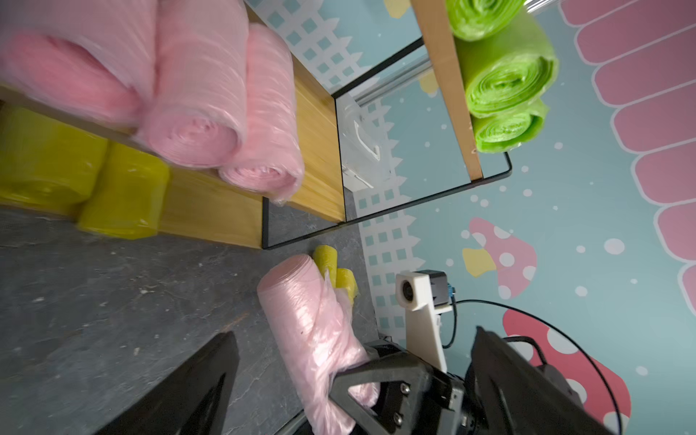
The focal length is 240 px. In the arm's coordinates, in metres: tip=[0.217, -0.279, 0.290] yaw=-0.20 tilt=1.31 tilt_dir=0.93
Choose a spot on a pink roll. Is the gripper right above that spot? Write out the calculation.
Pink roll: pixel (266, 166)
Spot straight below the gripper: (93, 369)
Offset right in the image ≈ -0.017 m (as if seen from straight overhead; perspective puts the point's pixel right of the landing spot)
Offset up in the image ≈ 0.108 m
Image right, in the arm's axes = (cos(yaw), sin(yaw)) = (cos(-0.20), sin(-0.20)) = (0.980, -0.199)
Image up, in the arm's axes = (-sin(yaw), cos(yaw)) = (0.199, 0.980)
Move = offset right · image right + offset up · image up = -0.017 · (0.980, -0.199) + 0.108 · (0.199, 0.980) = (0.005, 0.109) m
Target = tip + move = (0.217, -0.279) + (0.005, 0.109) = (0.222, -0.170) m
Length of the move = √(0.005² + 0.109²) = 0.109 m
Lined up (within 0.02 m)? 0.109 ≥ 0.02, so no
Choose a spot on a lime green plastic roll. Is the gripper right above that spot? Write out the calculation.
Lime green plastic roll: pixel (479, 19)
Spot straight below the gripper: (93, 369)
Offset right in the image ≈ -0.002 m
Offset up in the image ≈ 0.151 m
Image right, in the arm's axes = (cos(yaw), sin(yaw)) = (cos(-0.20), sin(-0.20)) = (0.980, -0.199)
Image up, in the arm's axes = (-sin(yaw), cos(yaw)) = (0.199, 0.980)
Move = offset right · image right + offset up · image up = -0.002 · (0.980, -0.199) + 0.151 · (0.199, 0.980) = (0.028, 0.148) m
Target = tip + move = (0.217, -0.279) + (0.028, 0.148) = (0.245, -0.131) m
Length of the move = √(0.028² + 0.148²) = 0.151 m
Lined up (within 0.02 m)? 0.151 ≥ 0.02, so no
